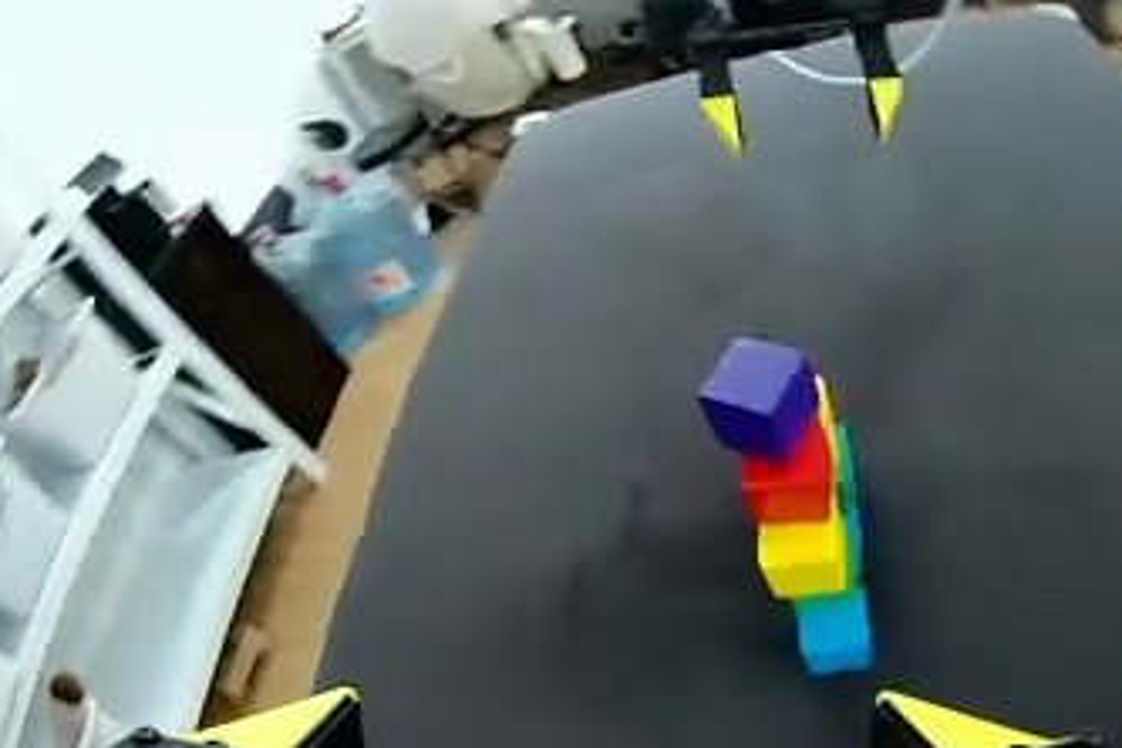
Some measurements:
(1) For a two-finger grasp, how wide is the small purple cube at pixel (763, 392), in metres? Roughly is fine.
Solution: Around 0.04 m, I'd say.
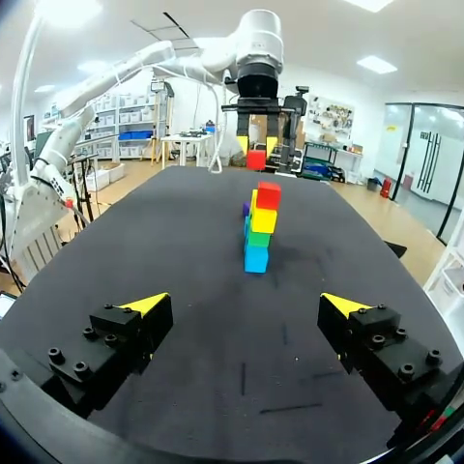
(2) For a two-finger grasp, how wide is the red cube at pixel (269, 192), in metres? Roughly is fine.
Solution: Around 0.03 m, I'd say.
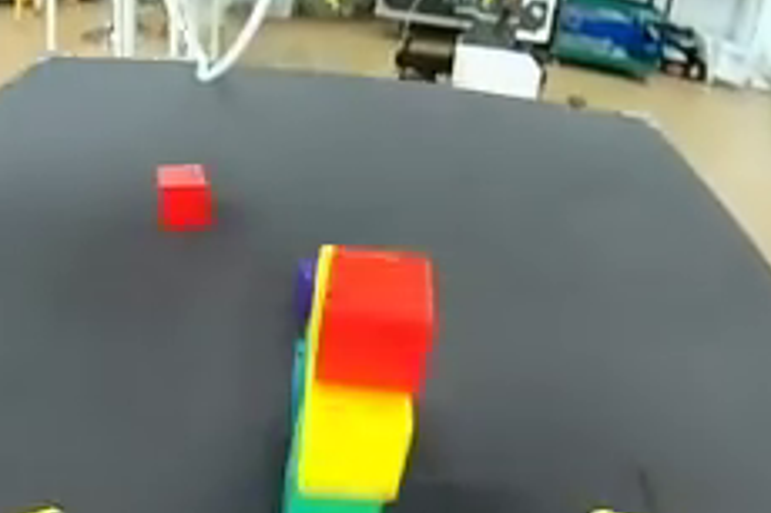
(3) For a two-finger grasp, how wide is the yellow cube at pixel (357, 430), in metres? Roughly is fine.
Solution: Around 0.03 m, I'd say.
